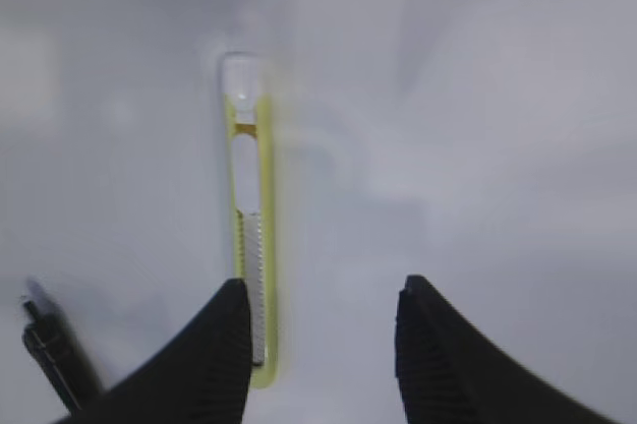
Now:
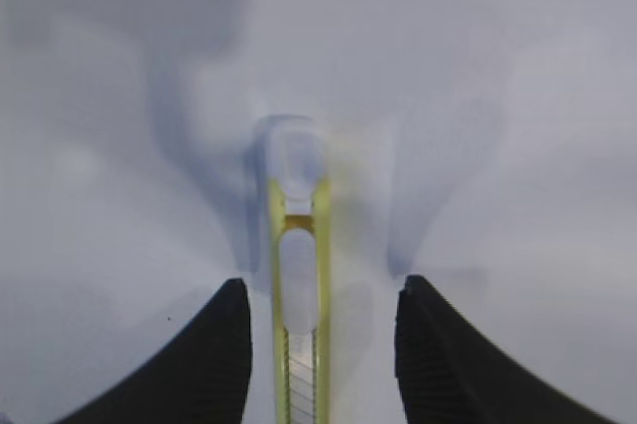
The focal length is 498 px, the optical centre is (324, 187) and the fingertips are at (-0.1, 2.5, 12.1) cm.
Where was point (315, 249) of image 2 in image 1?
[257, 150]
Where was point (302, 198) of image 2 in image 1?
[248, 110]
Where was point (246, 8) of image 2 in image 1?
out of view
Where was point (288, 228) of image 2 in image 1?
[238, 133]
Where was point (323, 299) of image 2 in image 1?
[266, 192]
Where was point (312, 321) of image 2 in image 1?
[258, 206]
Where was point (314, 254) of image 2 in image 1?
[257, 154]
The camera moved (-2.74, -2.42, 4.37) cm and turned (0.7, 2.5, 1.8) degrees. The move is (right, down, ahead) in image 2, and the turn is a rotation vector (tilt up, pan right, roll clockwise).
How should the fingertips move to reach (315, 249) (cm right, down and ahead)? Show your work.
Match in image 1: (257, 150)
Lens distortion: small
Corrected for the turn = (257, 150) rotated by (-0.7, -2.5, -1.8) degrees = (234, 158)
Parallax in y = 158 - 249 = -91 px
Pixels from centre = 158 - 187 = -29 px
Depth = (focal length * move down - pixels from centre * move ahead) / parallax = (498 * (-2.42) - (-29) * 4.37) / (-91) = (-1205.16 - (-126.73)) / (-91) = -1078.43 / (-91) = 11.9 cm
Right of the camera = (x - centre x) * depth / focal length = (315 - 324) * 11.9 / 498 = -0.2 cm
Down from the camera = (y - centre y) * depth / focal length = (249 - 187) * 11.9 / 498 = 1.5 cm
Offset = (right, down, depth) - fingertips = (-0.2, 1.5, 11.9) - (-0.1, 2.5, 12.1) = (-0.1, -1.0, -0.2) cm
Between the fingers? maybe
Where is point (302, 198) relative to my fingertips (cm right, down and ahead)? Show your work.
Match in image 1: (248, 110)
Lens distortion: small
Corrected for the turn = (248, 110) rotated by (-0.7, -2.5, -1.8) degrees = (223, 118)
Parallax in y = 118 - 198 = -80 px
Pixels from centre = 118 - 187 = -69 px
Depth = (focal length * move down - pixels from centre * move ahead) / parallax = (498 * (-2.42) - (-69) * 4.37) / (-80) = (-1205.16 - (-301.53)) / (-80) = -903.63 / (-80) = 11.3 cm
Right of the camera = (x - centre x) * depth / focal length = (302 - 324) * 11.3 / 498 = -0.5 cm
Down from the camera = (y - centre y) * depth / focal length = (198 - 187) * 11.3 / 498 = 0.2 cm
Offset = (right, down, depth) - fingertips = (-0.5, 0.2, 11.3) - (-0.1, 2.5, 12.1) = (-0.4, -2.3, -0.8) cm
Between the fingers? no
